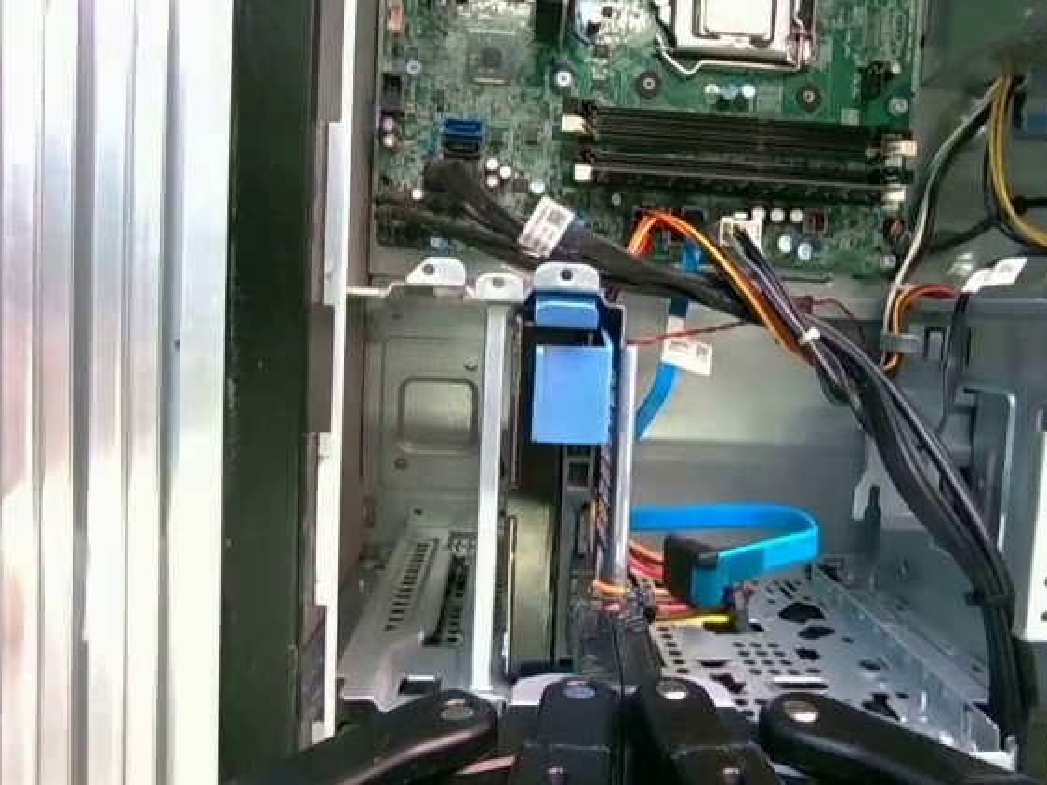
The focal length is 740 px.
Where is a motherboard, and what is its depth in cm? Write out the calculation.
Position in the image: (698, 58)
Edges: (381, 66), (912, 87)
Apparent size = √((912 - 381)² + (87 - 66)²) = 531 px
True size ≈ 24.3 cm
Depth = focal length × true size / apparent size = 740 × 24.3 / 531 = 33.9 cm
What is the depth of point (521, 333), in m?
0.199
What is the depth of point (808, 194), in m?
0.331
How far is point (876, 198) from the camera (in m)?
0.334
